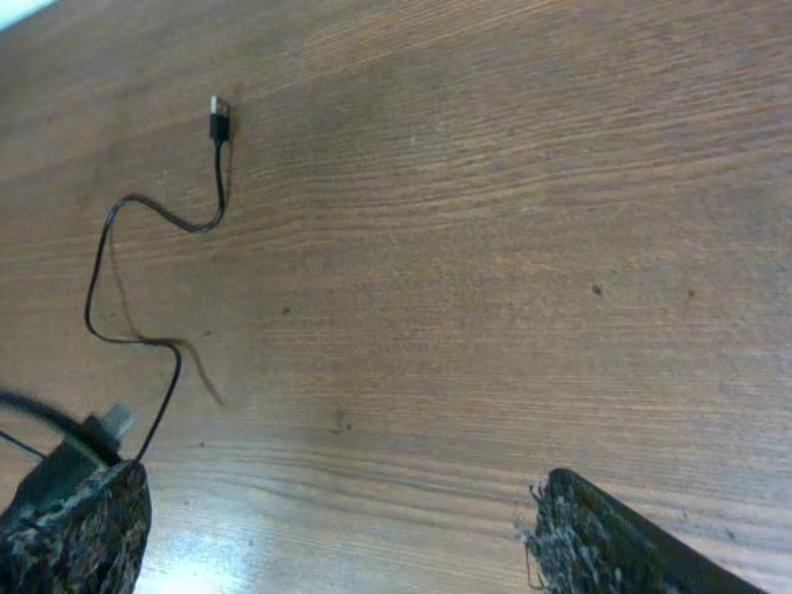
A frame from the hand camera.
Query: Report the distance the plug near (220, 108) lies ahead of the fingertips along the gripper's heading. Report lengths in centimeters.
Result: The plug near (220, 108): 33 cm.
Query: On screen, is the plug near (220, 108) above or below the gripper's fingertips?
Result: In the camera image, the plug near (220, 108) is above the gripper's fingertips.
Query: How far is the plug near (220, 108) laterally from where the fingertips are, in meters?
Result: Approximately 0.09 m left.
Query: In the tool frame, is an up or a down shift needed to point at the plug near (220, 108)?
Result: It's up in the gripper's frame.
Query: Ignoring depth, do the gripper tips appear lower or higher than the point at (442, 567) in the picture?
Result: In the picture, the gripper tips appear higher than the point at (442, 567).
